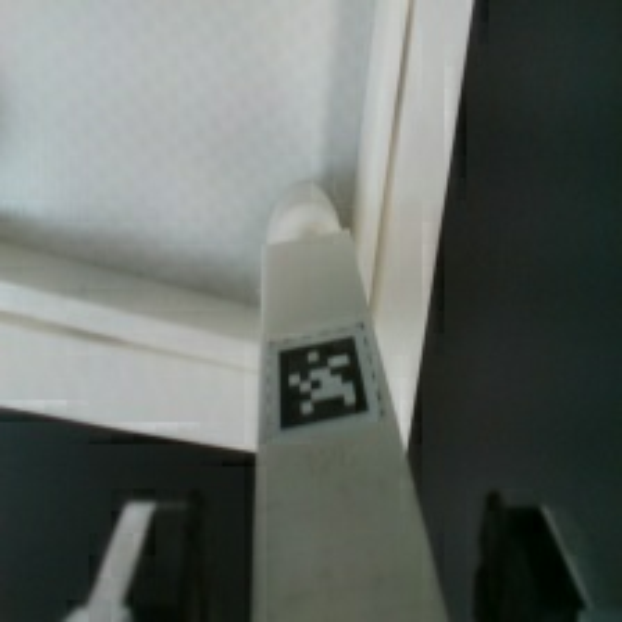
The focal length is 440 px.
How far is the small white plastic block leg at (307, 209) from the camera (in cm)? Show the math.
Real size ~ 2.5 cm
Opposite edges: (272, 216), (332, 205)
Size in pixels = sqrt((332 - 272)**2 + (216 - 205)**2) = 61 px
Depth = focal length * real size / size in pixels = 440 * 2.5 / 61 = 18.0 cm
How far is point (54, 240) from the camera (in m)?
0.188
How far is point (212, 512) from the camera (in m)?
0.218
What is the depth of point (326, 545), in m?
0.078
